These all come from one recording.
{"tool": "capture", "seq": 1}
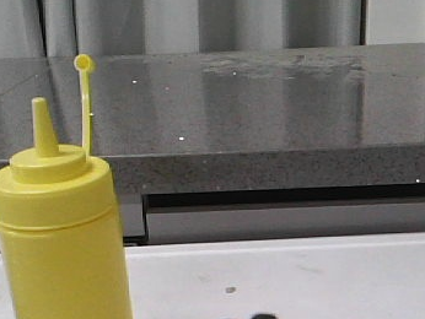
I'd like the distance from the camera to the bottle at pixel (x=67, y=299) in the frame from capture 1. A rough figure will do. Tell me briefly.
31 centimeters.
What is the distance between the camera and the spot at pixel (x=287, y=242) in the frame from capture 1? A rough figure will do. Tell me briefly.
59 centimeters.
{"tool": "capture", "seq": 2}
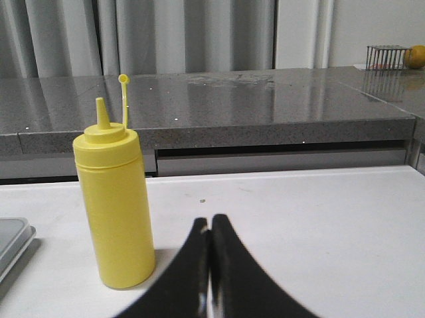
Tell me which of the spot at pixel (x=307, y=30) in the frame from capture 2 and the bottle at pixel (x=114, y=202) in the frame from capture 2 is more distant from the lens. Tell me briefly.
Looks like the spot at pixel (x=307, y=30) in the frame from capture 2.
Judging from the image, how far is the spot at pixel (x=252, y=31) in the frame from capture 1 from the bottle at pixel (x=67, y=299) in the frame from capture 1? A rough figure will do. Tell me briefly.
Looks like 95 centimeters.
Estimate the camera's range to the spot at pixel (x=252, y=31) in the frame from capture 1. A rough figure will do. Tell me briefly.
Close to 119 centimeters.
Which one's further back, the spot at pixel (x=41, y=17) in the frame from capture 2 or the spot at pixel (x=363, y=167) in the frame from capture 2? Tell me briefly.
The spot at pixel (x=41, y=17) in the frame from capture 2 is more distant.
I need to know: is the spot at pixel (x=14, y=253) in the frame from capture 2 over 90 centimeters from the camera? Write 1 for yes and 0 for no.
0
